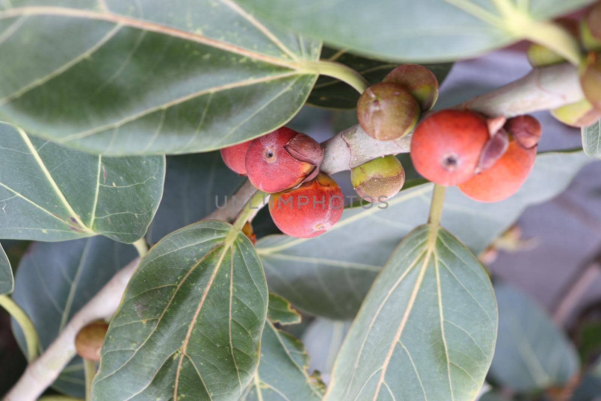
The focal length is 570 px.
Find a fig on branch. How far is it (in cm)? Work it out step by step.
Location: (502, 175)
Edges: (471, 198), (535, 149)
Span in pixels = sqrt((535 - 471)^2 + (198 - 149)^2) = 81 px
Physical span ≈ 1.9 cm
Depth = focal length * physical span / span in pixels = 570 * 1.9 / 81 = 13.4 cm
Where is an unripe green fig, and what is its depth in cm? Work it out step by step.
Location: (387, 111)
Edges: (357, 108), (419, 114)
Span in pixels = sqrt((419 - 357)^2 + (114 - 108)^2) = 62 px
Physical span ≈ 1.5 cm
Depth = focal length * physical span / span in pixels = 570 * 1.5 / 62 = 13.8 cm
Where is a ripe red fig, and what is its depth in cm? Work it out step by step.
Location: (282, 160)
Edges: (246, 169), (323, 150)
Span in pixels = sqrt((323 - 246)^2 + (169 - 150)^2) = 79 px
Physical span ≈ 2.2 cm
Depth = focal length * physical span / span in pixels = 570 * 2.2 / 79 = 15.9 cm
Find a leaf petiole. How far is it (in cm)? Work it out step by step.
Location: (341, 74)
Edges: (312, 62), (368, 86)
Span in pixels = sqrt((368 - 312)^2 + (86 - 62)^2) = 61 px
Physical span ≈ 1.7 cm
Depth = focal length * physical span / span in pixels = 570 * 1.7 / 61 = 15.9 cm
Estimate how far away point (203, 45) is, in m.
0.14
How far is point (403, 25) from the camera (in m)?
0.11
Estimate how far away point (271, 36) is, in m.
0.14
